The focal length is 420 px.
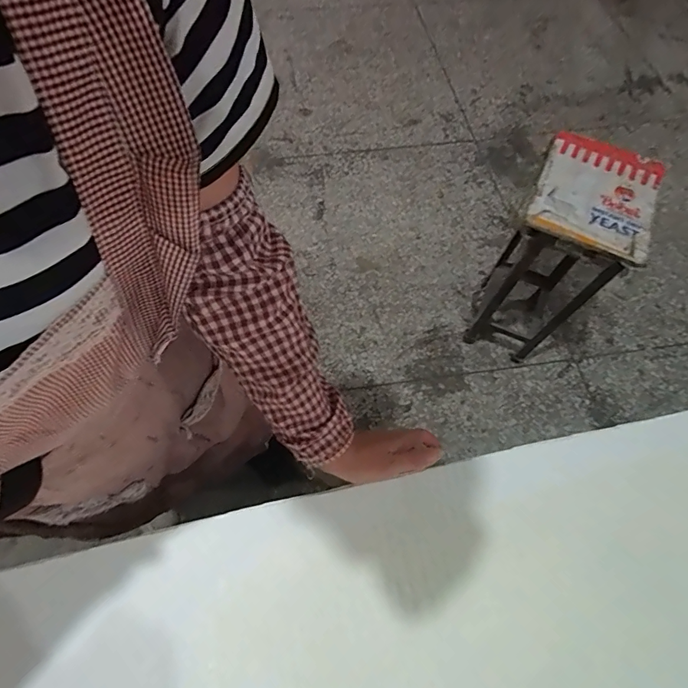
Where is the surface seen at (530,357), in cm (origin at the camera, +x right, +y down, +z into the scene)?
(62.3, 4.4, 139.6)

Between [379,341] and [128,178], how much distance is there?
1.223m

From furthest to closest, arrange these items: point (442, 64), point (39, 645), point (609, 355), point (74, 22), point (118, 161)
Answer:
point (442, 64) > point (609, 355) > point (39, 645) > point (118, 161) > point (74, 22)

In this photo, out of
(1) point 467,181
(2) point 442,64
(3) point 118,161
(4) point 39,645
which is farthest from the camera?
(2) point 442,64

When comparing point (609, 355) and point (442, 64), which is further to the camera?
point (442, 64)

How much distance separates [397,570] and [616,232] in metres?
0.829

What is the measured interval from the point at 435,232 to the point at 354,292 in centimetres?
42.3

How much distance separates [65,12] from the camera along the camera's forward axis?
0.144 m

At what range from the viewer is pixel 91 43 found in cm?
15.3

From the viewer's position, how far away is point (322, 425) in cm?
40.3

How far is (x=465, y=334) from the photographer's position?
1.420 metres

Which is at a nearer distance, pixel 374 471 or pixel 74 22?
pixel 74 22

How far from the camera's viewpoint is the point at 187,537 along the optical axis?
0.425 m

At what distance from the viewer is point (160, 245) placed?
0.682 feet

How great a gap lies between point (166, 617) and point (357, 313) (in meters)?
1.124

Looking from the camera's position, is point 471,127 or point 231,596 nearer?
point 231,596

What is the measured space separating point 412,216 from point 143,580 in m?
1.534

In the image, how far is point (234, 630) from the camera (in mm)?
401

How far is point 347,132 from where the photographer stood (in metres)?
1.922

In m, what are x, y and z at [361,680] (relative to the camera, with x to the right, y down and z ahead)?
(0.017, 0.312, 0.383)

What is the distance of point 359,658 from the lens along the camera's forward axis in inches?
15.40

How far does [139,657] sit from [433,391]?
1.070m

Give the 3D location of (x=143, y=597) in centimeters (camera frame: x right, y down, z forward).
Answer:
(-19.8, 25.0, 40.5)
